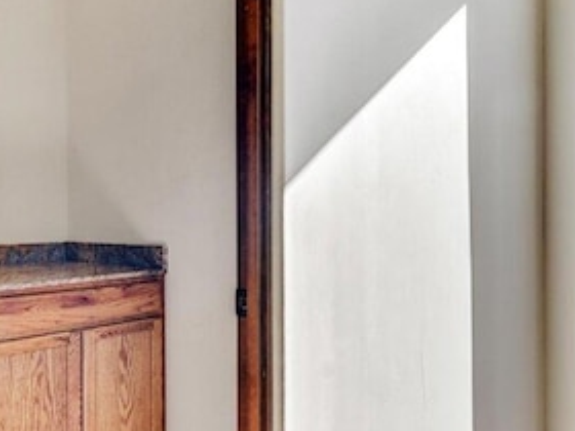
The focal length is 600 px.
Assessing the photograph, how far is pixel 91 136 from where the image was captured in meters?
2.94

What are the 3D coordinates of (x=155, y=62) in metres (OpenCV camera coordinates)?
(-0.54, -0.64, 2.58)

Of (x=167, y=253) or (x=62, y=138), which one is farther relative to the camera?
(x=62, y=138)

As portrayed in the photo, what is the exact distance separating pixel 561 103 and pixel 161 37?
163 centimetres

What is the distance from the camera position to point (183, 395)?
2527 mm

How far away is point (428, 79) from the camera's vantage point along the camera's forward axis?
1.60m

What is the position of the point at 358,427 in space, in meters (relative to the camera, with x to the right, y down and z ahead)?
(0.17, 0.50, 1.40)

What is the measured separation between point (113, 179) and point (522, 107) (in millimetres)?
1794

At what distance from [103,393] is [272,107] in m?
1.64

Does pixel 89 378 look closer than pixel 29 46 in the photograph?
Yes

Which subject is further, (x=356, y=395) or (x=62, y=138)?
(x=62, y=138)

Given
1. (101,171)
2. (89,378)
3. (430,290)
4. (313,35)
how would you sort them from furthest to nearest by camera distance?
(101,171)
(89,378)
(430,290)
(313,35)

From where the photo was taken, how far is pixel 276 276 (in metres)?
1.25

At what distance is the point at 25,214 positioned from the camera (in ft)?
9.60

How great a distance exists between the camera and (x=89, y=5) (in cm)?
294

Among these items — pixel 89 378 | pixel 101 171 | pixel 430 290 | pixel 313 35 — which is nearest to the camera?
pixel 313 35

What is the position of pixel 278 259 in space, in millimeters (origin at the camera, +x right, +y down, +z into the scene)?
(-13, 91, 1247)

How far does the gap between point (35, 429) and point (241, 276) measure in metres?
1.41

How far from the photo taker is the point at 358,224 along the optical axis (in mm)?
1401

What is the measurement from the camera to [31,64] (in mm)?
2965

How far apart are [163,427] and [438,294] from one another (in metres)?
1.51

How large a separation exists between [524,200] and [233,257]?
3.59ft

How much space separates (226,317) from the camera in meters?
2.33
